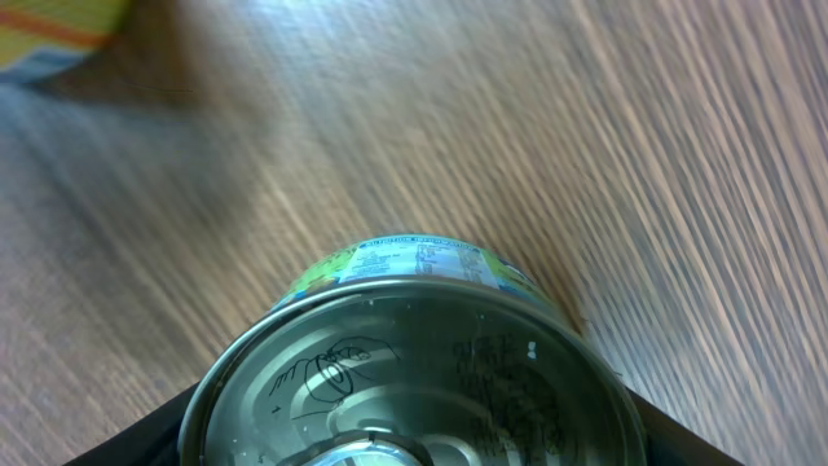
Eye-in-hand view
Using the gripper's own axes, the move from the fingertips to the tin can at [412, 363] is 0.0 inches right, 1.0 inches up and 0.8 inches back.
